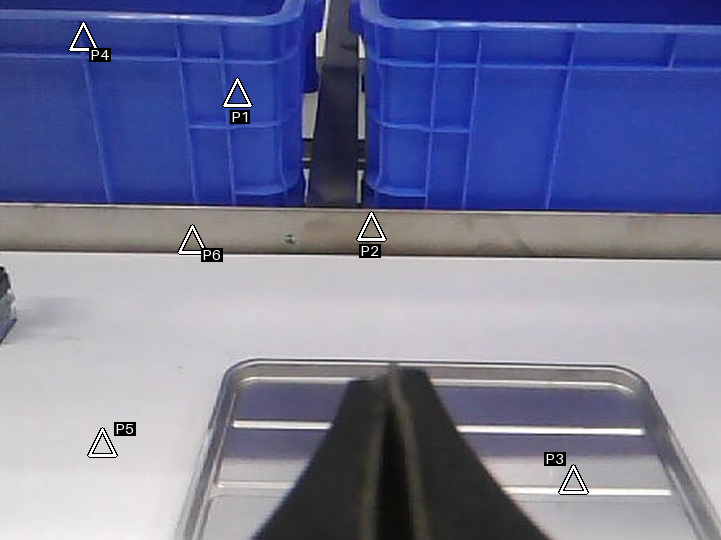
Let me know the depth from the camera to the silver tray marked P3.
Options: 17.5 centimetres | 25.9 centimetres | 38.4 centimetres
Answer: 38.4 centimetres
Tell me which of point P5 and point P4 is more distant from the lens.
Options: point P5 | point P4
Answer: point P4
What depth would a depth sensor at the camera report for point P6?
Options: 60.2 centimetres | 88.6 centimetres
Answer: 60.2 centimetres
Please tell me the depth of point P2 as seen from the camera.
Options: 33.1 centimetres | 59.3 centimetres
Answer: 59.3 centimetres
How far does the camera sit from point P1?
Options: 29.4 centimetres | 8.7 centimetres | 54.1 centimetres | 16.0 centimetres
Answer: 54.1 centimetres
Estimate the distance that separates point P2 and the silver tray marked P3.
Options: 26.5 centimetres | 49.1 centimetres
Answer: 26.5 centimetres
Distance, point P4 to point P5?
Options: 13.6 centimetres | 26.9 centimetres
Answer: 26.9 centimetres
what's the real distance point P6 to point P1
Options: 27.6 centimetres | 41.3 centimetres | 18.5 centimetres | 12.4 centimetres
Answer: 12.4 centimetres
